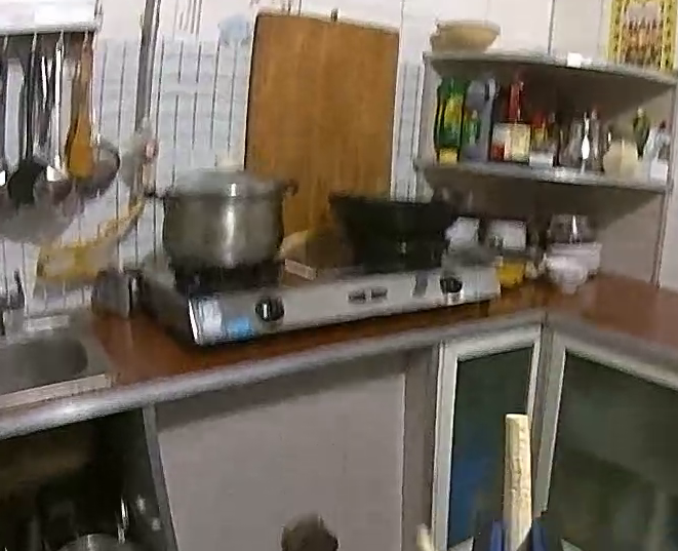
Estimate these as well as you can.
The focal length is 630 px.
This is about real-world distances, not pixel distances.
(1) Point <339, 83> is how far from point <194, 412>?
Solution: about 0.97 meters
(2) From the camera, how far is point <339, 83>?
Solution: about 1.63 meters
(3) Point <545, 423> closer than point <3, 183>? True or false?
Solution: false
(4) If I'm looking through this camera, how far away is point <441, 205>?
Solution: about 1.40 meters
